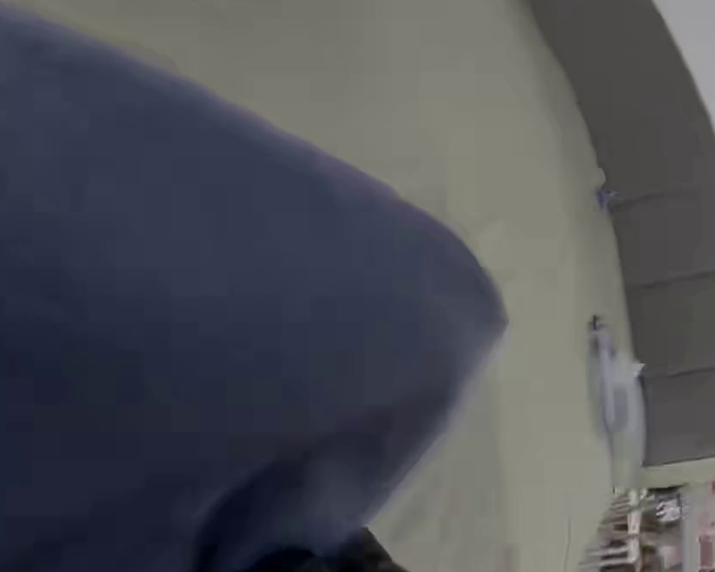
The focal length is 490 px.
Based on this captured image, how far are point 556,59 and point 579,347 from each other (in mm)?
737

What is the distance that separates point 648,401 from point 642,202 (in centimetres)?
37.0

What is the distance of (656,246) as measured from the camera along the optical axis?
0.802 metres

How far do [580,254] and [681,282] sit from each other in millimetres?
345

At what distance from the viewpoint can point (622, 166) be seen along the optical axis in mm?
852

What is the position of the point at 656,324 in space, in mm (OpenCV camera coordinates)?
(546, 61, 784)

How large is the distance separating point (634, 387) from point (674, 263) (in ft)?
0.808

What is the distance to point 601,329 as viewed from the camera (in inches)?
24.89

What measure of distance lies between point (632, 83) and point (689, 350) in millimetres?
543

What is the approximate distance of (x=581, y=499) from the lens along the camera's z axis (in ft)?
1.509

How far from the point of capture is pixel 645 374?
78.1cm

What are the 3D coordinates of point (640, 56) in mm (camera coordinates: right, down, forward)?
(598, -494, 857)

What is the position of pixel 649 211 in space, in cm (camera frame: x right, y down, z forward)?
(55.3, -14.9, 81.7)

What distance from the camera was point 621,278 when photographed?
0.827 meters

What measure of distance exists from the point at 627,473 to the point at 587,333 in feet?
1.064

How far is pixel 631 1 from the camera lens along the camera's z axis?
0.879 meters

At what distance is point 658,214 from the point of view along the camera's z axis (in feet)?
2.650

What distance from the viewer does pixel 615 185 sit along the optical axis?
85.4 centimetres
